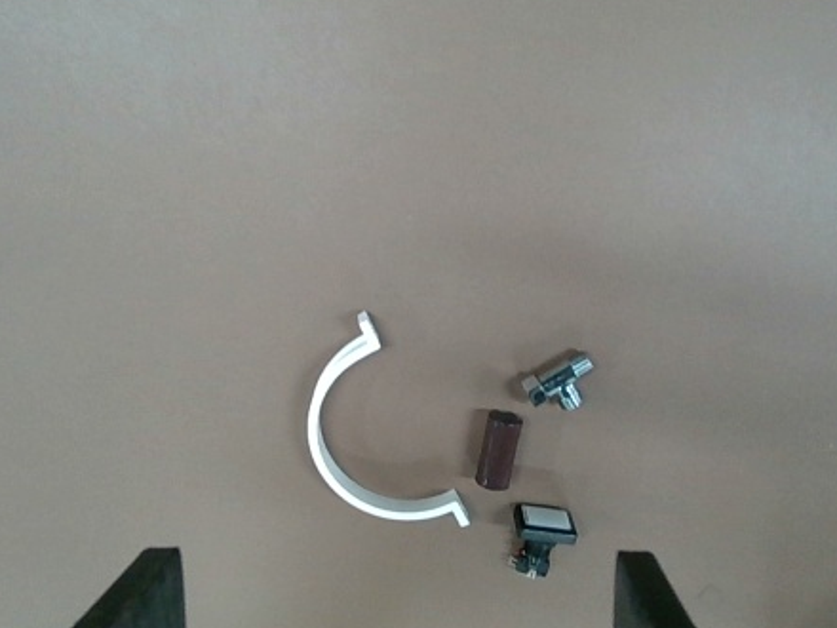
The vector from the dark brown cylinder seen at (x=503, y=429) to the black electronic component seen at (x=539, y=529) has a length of 9.6 cm.
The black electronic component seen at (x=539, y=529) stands 3.1 cm high.
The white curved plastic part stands 2.3 cm high.
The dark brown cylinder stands 2.5 cm high.
